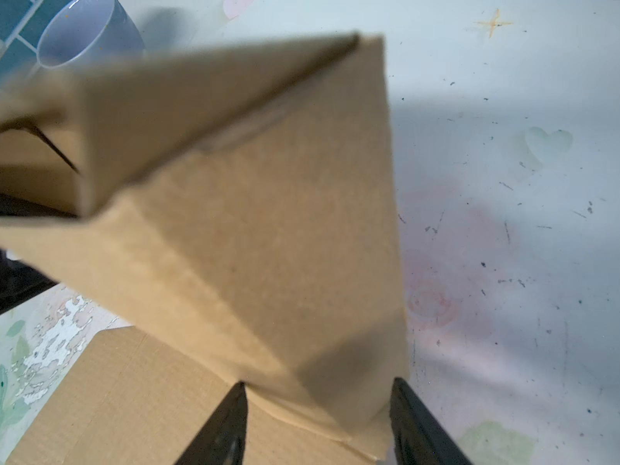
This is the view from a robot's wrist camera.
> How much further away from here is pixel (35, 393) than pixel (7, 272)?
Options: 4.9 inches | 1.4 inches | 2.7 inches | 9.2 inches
4.9 inches
